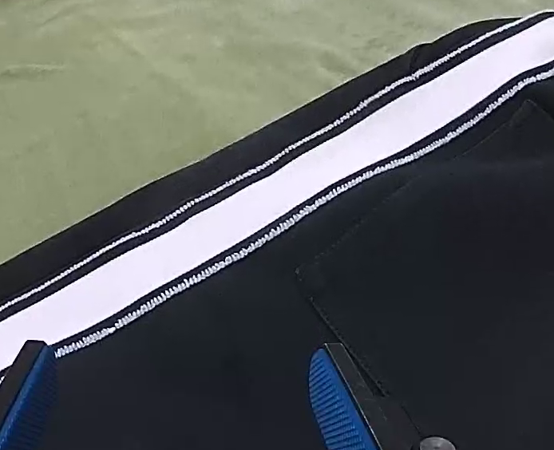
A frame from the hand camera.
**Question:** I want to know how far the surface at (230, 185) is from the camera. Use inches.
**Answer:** 10.0

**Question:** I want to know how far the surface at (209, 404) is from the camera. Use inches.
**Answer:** 7.6

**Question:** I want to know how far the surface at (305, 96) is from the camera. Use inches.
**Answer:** 12.6

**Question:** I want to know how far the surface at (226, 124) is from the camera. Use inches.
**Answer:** 12.3

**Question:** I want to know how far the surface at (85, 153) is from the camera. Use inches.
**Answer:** 12.5

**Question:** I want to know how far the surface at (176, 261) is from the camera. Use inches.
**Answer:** 9.2

